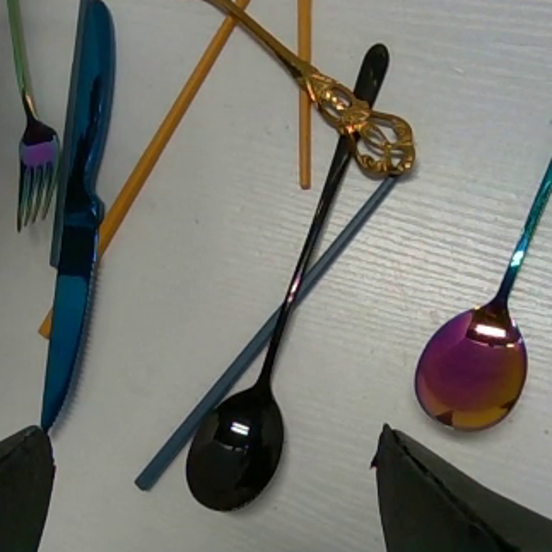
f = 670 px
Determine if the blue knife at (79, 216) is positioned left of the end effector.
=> yes
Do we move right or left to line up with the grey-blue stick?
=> right
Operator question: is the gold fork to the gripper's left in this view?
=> no
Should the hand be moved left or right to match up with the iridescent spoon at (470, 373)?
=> right
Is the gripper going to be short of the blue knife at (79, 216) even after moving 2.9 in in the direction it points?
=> yes
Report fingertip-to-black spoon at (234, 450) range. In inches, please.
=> 5.0
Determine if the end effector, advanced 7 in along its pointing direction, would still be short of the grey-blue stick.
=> no
